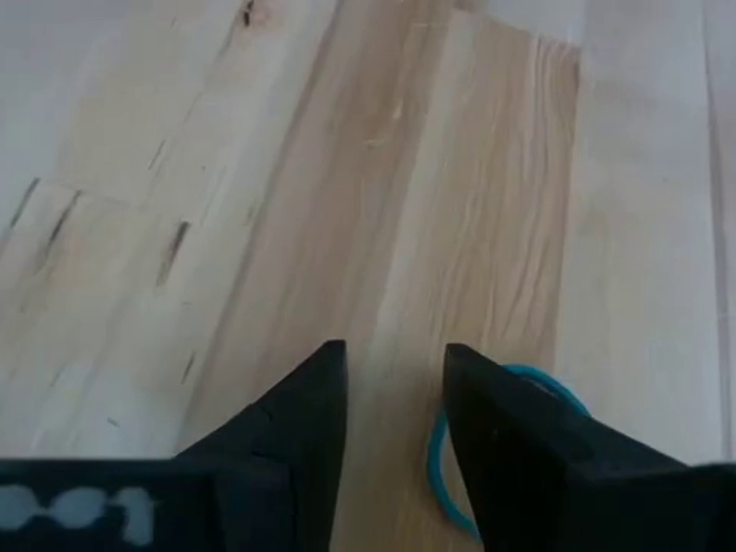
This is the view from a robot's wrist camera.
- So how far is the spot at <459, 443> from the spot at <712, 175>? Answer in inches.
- roughly 4.0 in
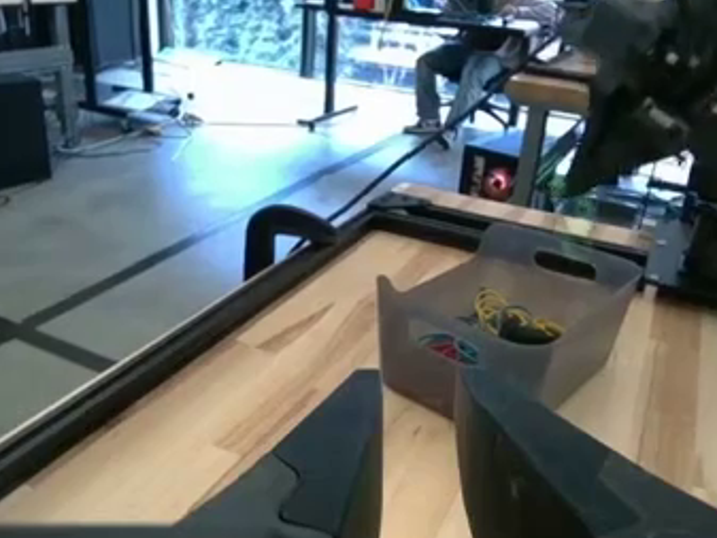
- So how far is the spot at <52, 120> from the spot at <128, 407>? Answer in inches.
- roughly 147.6 in
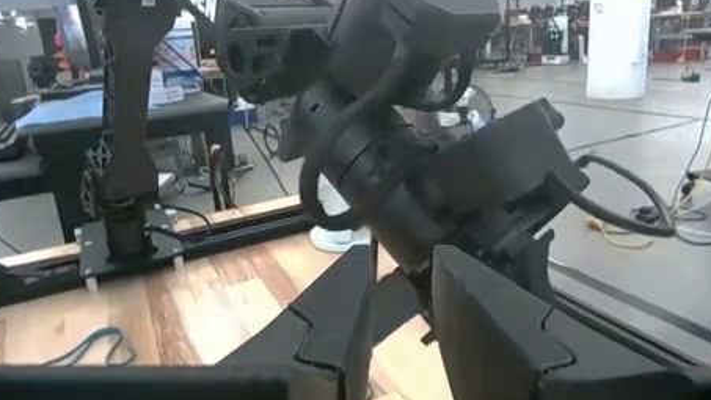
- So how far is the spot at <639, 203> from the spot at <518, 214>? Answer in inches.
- roughly 127.2 in
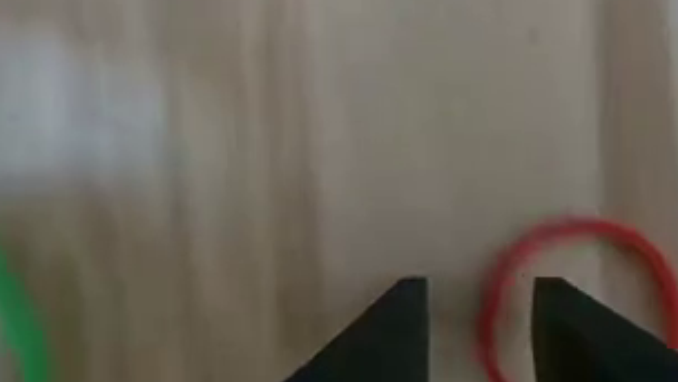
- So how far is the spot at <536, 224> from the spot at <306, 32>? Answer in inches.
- roughly 1.9 in
